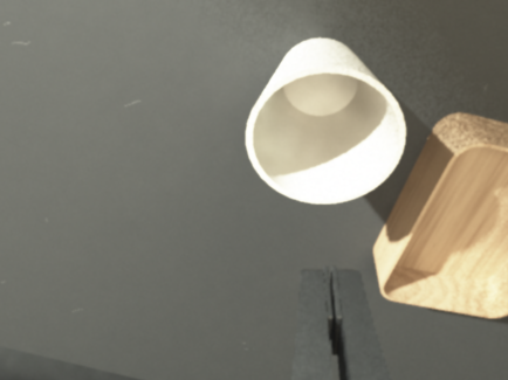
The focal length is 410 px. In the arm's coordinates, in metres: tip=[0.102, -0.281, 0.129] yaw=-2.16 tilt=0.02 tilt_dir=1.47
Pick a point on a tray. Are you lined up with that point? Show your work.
Tray: pixel (487, 215)
Spot straight below the gripper: (314, 47)
Error right in the image ≈ 0.154 m
Error up in the image ≈ -0.142 m
Image right, in the arm's axes = (cos(yaw), sin(yaw)) = (cos(-2.16), sin(-2.16)) = (-0.556, -0.831)
Image up, in the arm's axes = (-sin(yaw), cos(yaw)) = (0.831, -0.556)
Move = error right * image right + error up * image up = 0.154 * (-0.556, -0.831) + (-0.142) * (0.831, -0.556) = (-0.204, -0.049) m
Target = tip + move = (0.102, -0.281) + (-0.204, -0.049) = (-0.102, -0.330) m
Distance to move = sqrt((-0.204)^2 + (-0.049)^2) = 0.210 m
Lined up (within 0.02 m)? 0.210 >= 0.02, so no
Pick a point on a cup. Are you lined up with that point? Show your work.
Cup: pixel (324, 126)
Spot straight below the gripper: (314, 47)
Error right in the image ≈ 0.010 m
Error up in the image ≈ -0.052 m
Image right, in the arm's axes = (cos(yaw), sin(yaw)) = (cos(-2.16), sin(-2.16)) = (-0.556, -0.831)
Image up, in the arm's axes = (-sin(yaw), cos(yaw)) = (0.831, -0.556)
Move = error right * image right + error up * image up = 0.010 * (-0.556, -0.831) + (-0.052) * (0.831, -0.556) = (-0.049, 0.021) m
Target = tip + move = (0.102, -0.281) + (-0.049, 0.021) = (0.053, -0.260) m
Distance to move = sqrt((-0.049)^2 + 0.021^2) = 0.053 m
Lined up (within 0.02 m)? 0.053 >= 0.02, so no
